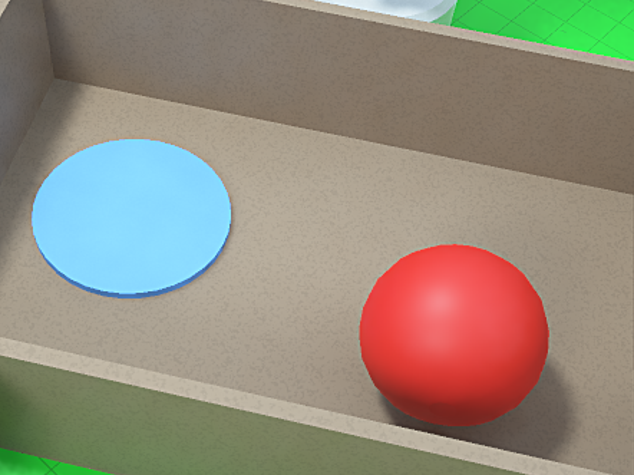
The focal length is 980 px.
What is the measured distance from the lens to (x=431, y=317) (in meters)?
0.343

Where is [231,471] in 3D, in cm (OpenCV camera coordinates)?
(-3.0, 8.3, 34.3)

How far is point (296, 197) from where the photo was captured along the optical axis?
45.4 cm

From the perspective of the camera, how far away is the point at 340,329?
41.3 cm

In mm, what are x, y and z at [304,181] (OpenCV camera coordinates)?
(-6, -26, 461)

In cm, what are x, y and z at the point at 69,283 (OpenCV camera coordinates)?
(-10.5, 2.0, 41.3)

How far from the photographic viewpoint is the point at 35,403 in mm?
331

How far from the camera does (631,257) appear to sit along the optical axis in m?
0.452

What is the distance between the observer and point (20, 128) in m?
0.453

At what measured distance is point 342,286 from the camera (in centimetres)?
42.6

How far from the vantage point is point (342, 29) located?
0.430 meters

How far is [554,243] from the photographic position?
17.83 inches
